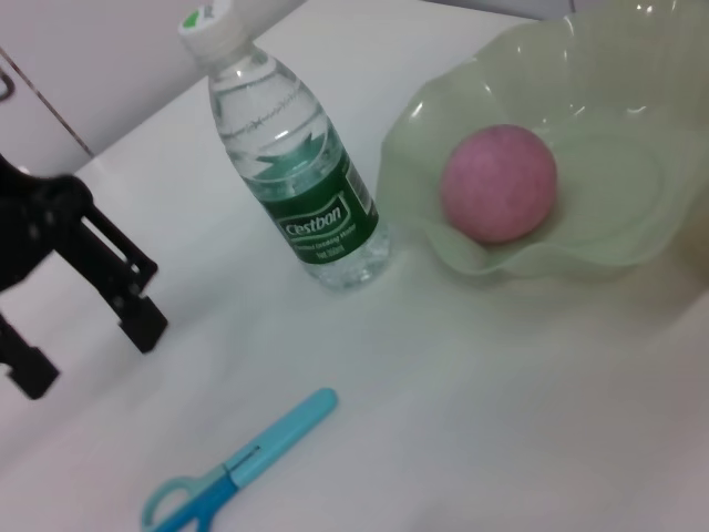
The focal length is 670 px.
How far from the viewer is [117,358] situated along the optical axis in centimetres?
47.4

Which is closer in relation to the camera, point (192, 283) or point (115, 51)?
point (192, 283)

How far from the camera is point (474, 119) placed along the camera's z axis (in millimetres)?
440

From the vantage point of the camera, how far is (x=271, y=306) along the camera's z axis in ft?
1.450

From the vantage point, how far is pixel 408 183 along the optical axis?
39.9cm

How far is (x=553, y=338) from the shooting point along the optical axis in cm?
33.4

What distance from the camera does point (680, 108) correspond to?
1.278ft

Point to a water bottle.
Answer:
(297, 166)

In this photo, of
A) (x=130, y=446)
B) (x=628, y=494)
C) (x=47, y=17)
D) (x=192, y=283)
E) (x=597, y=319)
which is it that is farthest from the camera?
(x=47, y=17)

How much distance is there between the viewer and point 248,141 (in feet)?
1.143

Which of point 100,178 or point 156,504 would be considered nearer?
point 156,504

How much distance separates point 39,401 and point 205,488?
0.192 meters

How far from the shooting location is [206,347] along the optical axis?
44.1 centimetres

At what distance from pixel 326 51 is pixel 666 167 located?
15.83 inches

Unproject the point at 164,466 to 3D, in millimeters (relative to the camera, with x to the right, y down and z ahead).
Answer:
(-113, 113, 386)

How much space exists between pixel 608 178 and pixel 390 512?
22.4 centimetres

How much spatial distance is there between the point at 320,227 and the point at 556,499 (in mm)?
187

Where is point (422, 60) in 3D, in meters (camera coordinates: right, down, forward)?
(0.053, -0.180, 0.585)
